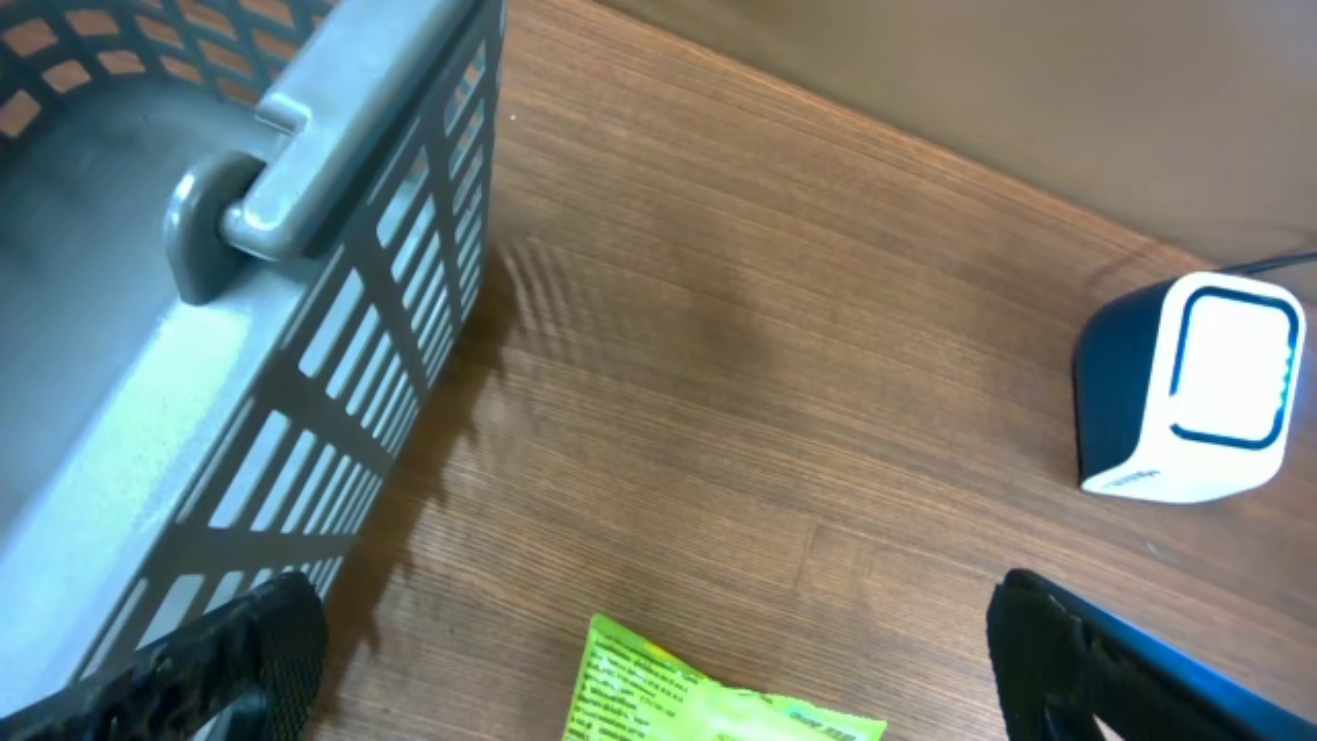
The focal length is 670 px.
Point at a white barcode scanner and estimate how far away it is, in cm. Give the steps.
Position in the image: (1190, 346)
Endpoints: (1170, 500), (1198, 271)
Apparent span = √((1198 - 1170)² + (500 - 271)²) = 231 px
Physical span ≈ 13.5 cm
Depth = focal length · physical span / apparent span = 670 · 13.5 / 231 = 39.2 cm
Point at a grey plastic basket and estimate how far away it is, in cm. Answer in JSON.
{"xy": [243, 243], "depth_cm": 11.7}
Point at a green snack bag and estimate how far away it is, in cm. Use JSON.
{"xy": [643, 698], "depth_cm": 30.8}
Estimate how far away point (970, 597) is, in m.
0.38
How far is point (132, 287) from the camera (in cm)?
33.4
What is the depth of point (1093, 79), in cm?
38.9
